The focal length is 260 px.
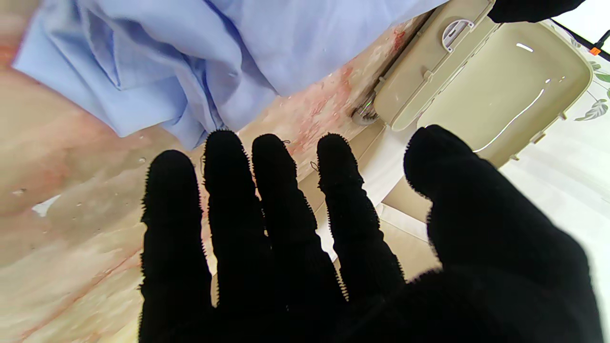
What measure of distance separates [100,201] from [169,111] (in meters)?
0.097

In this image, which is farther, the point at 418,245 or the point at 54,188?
the point at 418,245

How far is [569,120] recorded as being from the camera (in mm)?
674

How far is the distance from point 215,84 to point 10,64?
75 millimetres

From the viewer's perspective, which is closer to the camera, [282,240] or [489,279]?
[489,279]

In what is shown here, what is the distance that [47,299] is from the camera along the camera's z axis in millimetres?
214

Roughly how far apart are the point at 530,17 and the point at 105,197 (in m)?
0.455

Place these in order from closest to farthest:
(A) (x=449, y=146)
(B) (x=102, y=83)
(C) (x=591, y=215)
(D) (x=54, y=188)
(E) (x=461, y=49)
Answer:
(A) (x=449, y=146)
(B) (x=102, y=83)
(D) (x=54, y=188)
(E) (x=461, y=49)
(C) (x=591, y=215)

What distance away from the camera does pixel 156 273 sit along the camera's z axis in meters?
0.088

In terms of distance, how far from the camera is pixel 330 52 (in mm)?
153

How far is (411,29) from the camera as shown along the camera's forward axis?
0.366 m

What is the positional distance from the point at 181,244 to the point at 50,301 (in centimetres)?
22.9

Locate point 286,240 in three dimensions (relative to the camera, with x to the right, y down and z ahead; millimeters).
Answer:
(-8, 27, 102)

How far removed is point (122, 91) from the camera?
11.8cm

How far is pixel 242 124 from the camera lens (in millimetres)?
155

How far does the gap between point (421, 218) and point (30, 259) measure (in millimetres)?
530

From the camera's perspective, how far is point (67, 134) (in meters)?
0.131

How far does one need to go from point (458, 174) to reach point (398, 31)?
0.335 metres

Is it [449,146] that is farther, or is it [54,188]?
[54,188]

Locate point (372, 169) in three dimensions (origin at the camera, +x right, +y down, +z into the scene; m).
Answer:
(0.141, -0.004, 0.562)

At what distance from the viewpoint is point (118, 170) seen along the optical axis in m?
0.172

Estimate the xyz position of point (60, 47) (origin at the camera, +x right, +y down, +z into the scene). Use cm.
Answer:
(-9.1, -4.6, 9.4)

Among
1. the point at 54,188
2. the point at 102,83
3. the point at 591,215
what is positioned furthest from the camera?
the point at 591,215
